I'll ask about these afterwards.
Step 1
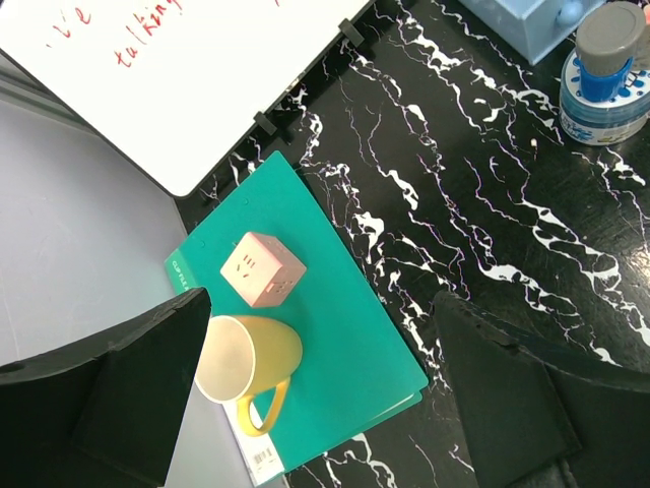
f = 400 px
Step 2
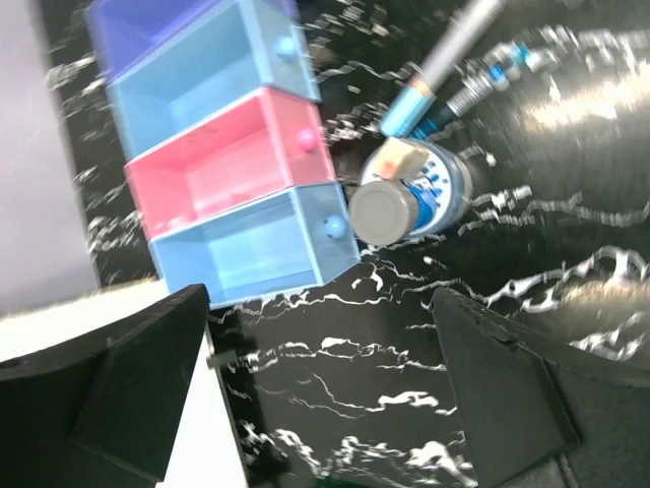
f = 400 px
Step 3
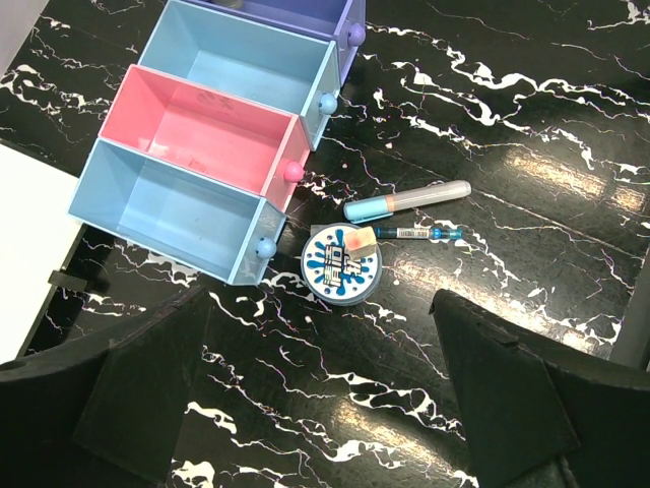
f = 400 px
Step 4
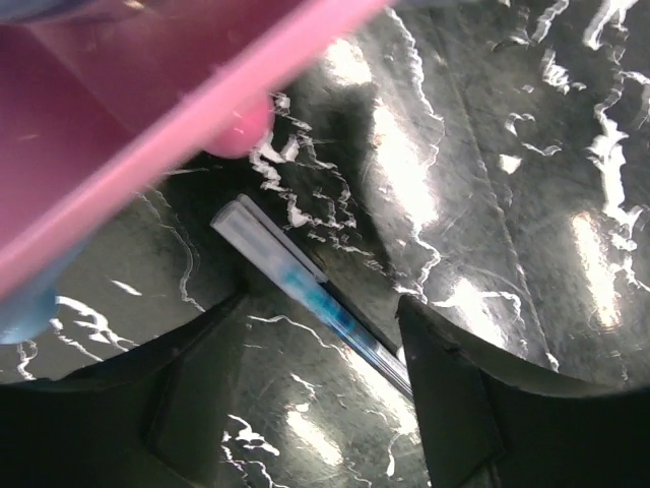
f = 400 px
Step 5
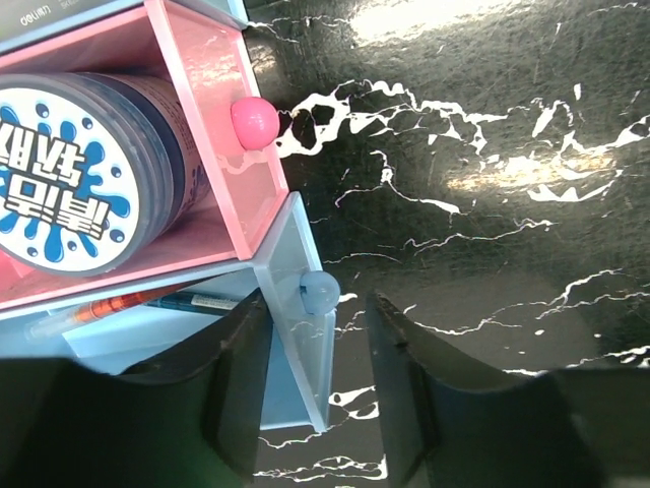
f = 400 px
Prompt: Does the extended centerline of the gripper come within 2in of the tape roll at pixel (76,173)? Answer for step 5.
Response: no

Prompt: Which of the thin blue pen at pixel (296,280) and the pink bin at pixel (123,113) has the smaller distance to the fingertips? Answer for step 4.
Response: thin blue pen

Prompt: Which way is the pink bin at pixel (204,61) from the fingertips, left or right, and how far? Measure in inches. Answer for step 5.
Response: left: 1.4

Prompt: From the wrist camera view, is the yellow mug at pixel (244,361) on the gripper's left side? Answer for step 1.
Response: yes

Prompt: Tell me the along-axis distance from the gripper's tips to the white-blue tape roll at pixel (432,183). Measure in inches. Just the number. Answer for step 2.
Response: 4.3

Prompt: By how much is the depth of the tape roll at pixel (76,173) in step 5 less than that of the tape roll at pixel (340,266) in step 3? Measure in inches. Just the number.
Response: 7.6

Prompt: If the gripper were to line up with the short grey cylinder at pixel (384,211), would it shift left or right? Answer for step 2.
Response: right

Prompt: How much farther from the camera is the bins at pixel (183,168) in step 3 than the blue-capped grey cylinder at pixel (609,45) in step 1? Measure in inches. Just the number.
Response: 4.4

